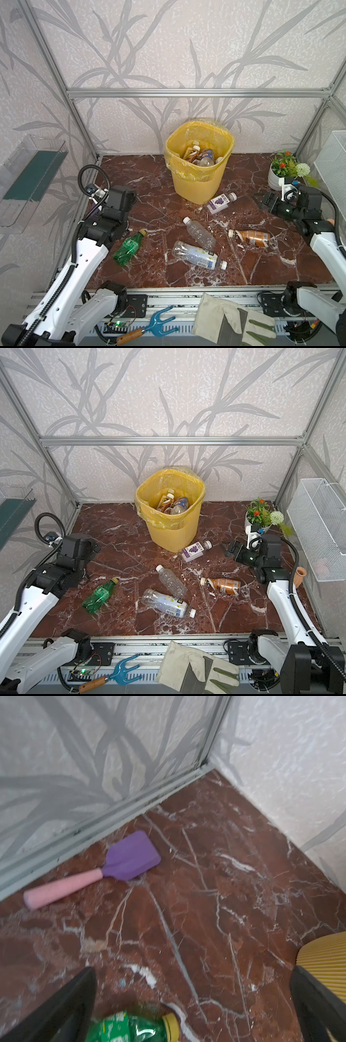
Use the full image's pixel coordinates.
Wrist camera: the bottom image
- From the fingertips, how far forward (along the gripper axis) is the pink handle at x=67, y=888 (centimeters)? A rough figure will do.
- About 19cm.
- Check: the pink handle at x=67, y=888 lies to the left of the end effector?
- Yes.
